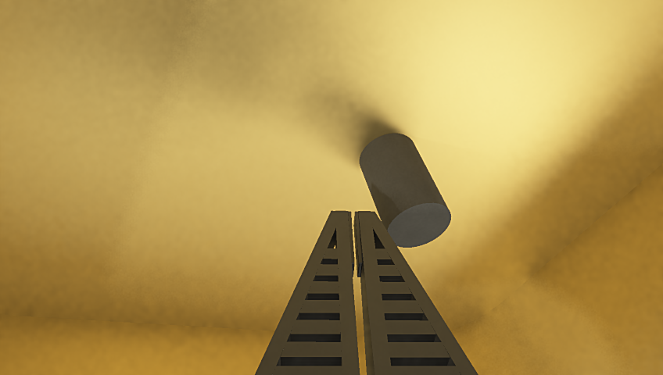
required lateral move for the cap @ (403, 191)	right
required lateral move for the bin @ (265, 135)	left
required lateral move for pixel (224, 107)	left
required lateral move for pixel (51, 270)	left
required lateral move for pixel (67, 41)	left
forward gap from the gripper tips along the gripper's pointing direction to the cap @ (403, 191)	0.8 cm
